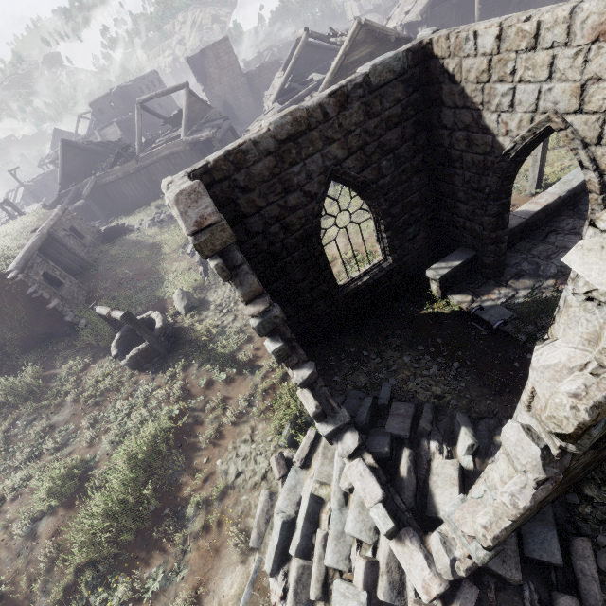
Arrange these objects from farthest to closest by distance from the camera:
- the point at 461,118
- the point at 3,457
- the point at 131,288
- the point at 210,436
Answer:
1. the point at 131,288
2. the point at 3,457
3. the point at 210,436
4. the point at 461,118

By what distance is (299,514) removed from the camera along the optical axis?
5012 millimetres

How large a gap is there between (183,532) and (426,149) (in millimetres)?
9642

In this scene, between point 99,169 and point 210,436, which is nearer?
point 210,436

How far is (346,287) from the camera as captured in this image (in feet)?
27.3

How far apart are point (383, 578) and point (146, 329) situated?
8.31 m

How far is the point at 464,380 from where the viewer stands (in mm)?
6359

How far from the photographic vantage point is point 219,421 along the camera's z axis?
25.1 ft

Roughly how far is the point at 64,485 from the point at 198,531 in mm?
3699

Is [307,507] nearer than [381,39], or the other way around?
[307,507]

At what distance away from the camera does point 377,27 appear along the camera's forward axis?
611 inches

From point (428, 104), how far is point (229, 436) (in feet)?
28.5

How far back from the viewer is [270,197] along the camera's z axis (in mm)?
6043

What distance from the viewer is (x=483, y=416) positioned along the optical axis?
5.70 meters

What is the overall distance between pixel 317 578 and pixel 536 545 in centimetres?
294

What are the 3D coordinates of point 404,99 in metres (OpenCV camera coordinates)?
(2.09, -4.17, 6.21)

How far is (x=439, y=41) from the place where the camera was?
5.53 metres

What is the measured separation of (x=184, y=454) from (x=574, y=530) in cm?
719

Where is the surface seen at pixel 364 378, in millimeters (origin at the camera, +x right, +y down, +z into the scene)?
(1462, 1802, 7254)

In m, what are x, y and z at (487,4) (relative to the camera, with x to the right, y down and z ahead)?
(14.45, -23.45, 23.78)

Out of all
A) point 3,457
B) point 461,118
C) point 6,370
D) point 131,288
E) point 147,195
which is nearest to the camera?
point 461,118

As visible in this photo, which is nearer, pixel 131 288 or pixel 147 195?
pixel 131 288

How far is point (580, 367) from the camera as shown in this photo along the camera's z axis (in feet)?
5.98
